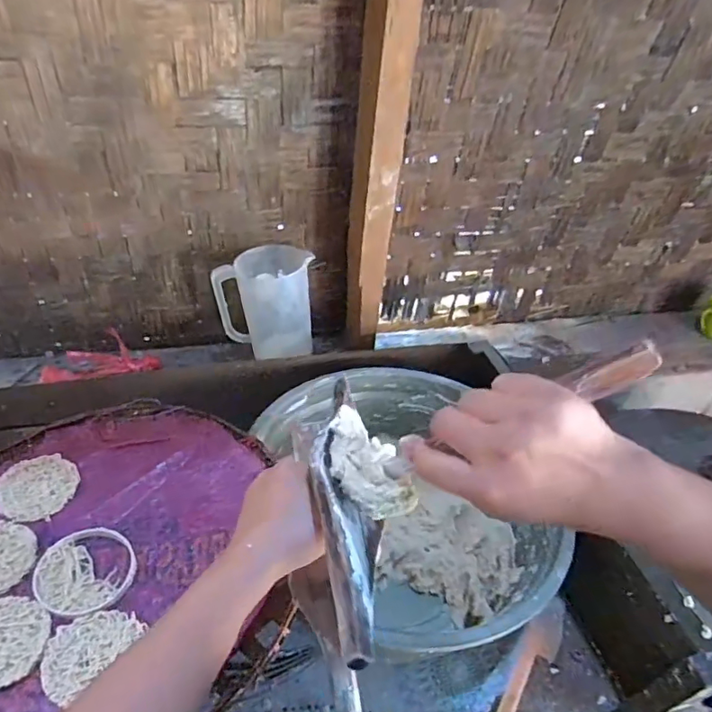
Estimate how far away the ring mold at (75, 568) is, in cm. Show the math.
Opposite edges: (32, 573), (137, 573)
Physical size ≈ 10.0 cm
Apparent size = 137 − 32 = 105 px
Focal length ≈ 520 px
Distance = focal length × physical size / apparent size = 520 × 10.0 / 105 = 49.5 cm
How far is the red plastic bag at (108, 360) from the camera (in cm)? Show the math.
Opposite edges: (37, 379), (161, 361)
Physical size ≈ 20.0 cm
Apparent size = √((161 − 37)² + (379 − 361)²) = 125 px
Distance = focal length × physical size / apparent size = 520 × 20.0 / 125 = 83.2 cm
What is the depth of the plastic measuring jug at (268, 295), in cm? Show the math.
Opposite edges: (262, 245), (262, 360)
Physical size ≈ 18.9 cm
Apparent size = 360 − 245 = 115 px
Distance = focal length × physical size / apparent size = 520 × 18.9 / 115 = 85.5 cm
